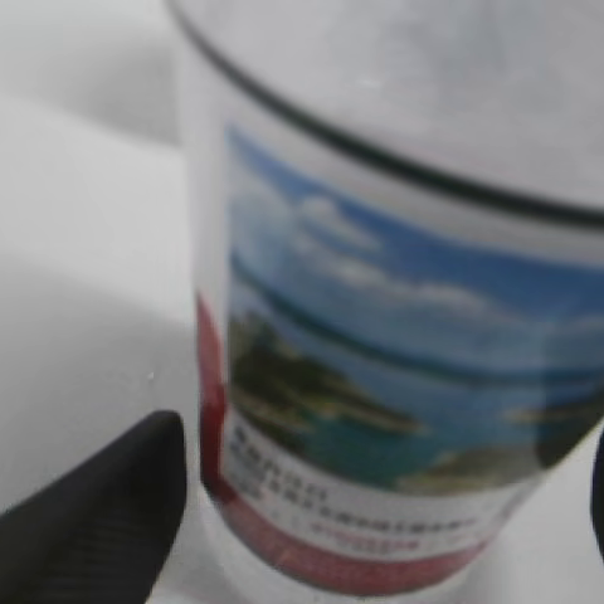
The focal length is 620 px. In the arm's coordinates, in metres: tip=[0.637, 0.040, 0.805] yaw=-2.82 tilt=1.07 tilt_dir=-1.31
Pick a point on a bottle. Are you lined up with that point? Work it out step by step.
Bottle: pixel (412, 200)
Going straight down, the gripper lands at: (379, 524)
Gap right in the image ≈ 0.009 m
Gap up in the image ≈ 0.105 m
Image right, in the arm's axes = (cos(yaw), sin(yaw)) = (cos(-2.82), sin(-2.82)) = (-0.949, -0.316)
Image up, in the arm's axes = (-sin(yaw), cos(yaw)) = (0.316, -0.949)
Move = gap right × image right + gap up × image up = 0.009 × (-0.949, -0.316) + 0.105 × (0.316, -0.949) = (0.025, -0.102) m
New position = tip + move = (0.637, 0.040) + (0.025, -0.102) = (0.662, -0.062) m
Length of the move = √(0.025² + (-0.102)²) = 0.105 m
Lined up (within 0.02 m)? 0.105 ≥ 0.02, so no
